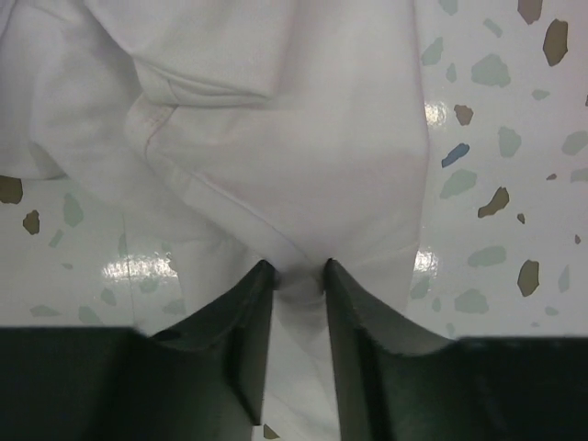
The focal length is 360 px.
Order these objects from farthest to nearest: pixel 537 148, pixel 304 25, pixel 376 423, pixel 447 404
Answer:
pixel 537 148, pixel 304 25, pixel 376 423, pixel 447 404

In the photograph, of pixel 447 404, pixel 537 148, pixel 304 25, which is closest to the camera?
pixel 447 404

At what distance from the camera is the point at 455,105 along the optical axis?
17.7 centimetres

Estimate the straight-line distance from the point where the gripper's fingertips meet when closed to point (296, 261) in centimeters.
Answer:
2.3

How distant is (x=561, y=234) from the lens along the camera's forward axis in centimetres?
19.1

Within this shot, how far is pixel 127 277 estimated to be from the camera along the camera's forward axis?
0.616 feet

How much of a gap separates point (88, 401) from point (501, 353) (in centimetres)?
3.6

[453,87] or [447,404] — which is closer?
[447,404]

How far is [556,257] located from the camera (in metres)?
0.19

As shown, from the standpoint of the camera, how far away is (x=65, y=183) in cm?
17.7

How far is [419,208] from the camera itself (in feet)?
0.60

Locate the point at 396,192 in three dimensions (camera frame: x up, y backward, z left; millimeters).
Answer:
(17, -178, -47)

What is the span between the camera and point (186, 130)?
0.16 meters

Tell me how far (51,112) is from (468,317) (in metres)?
0.23

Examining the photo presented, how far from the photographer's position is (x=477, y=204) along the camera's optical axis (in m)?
0.19

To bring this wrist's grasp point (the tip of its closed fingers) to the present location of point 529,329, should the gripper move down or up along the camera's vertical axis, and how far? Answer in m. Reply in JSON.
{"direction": "down", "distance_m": 0.040}

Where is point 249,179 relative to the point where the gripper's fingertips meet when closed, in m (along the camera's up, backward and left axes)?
(0.040, -0.021, 0.023)

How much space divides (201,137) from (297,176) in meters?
0.05

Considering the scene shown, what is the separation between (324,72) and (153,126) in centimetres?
8.2

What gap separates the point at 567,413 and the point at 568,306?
8.44 inches

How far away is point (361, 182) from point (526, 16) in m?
0.11

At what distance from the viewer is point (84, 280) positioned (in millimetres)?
187

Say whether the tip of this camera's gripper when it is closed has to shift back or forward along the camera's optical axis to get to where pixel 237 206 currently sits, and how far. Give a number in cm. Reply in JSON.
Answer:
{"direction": "forward", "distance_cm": 1.9}

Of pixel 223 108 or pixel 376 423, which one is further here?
pixel 223 108

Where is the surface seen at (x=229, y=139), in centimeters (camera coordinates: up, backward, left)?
(4.0, -16.7, 3.3)

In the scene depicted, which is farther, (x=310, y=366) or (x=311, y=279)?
(x=310, y=366)

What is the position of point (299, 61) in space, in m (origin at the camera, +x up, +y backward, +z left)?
(0.076, -0.165, 0.001)
